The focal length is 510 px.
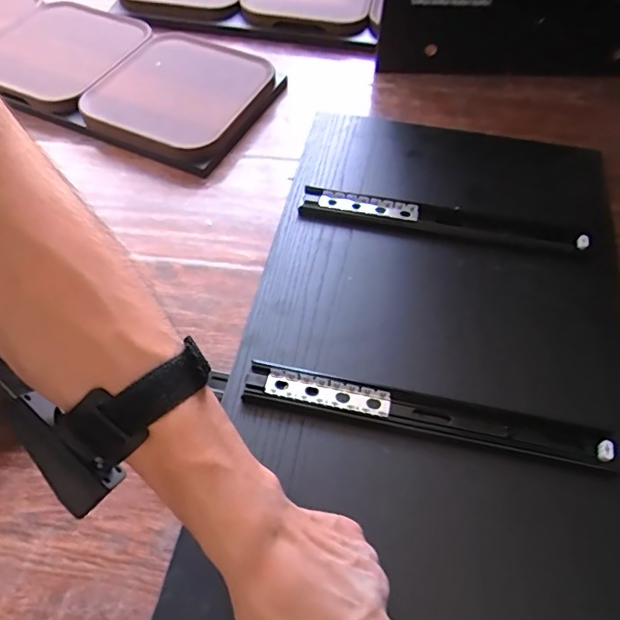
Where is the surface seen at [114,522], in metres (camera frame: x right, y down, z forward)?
(-0.149, 0.162, 0.385)

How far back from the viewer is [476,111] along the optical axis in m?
0.653

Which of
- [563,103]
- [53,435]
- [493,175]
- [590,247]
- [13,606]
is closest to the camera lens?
[53,435]

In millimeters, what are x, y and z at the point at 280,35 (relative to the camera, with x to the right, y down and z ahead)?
(-43, -403, 741)

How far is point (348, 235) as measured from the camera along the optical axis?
513mm

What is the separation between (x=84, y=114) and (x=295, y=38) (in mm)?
332

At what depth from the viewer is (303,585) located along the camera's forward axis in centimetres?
25.8

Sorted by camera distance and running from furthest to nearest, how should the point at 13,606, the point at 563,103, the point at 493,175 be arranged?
the point at 563,103, the point at 493,175, the point at 13,606

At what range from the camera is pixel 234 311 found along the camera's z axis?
48.6cm

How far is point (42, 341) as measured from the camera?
0.237 meters

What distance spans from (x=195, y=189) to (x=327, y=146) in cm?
16.0

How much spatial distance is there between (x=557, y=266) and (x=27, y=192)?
1.475ft

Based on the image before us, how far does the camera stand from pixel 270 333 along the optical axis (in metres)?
0.446

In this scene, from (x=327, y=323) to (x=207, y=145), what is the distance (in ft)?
0.905

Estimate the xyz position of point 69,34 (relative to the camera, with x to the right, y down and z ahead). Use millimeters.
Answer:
(-335, -383, 703)

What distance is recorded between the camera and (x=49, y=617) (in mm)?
352

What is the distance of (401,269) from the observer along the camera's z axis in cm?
49.0

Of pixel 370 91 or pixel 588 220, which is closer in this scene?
pixel 588 220

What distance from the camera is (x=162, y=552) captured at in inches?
14.75

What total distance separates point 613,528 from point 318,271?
30.8 centimetres

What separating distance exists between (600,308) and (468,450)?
200 millimetres

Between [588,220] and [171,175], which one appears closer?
[588,220]

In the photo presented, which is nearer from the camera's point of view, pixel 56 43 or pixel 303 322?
pixel 303 322
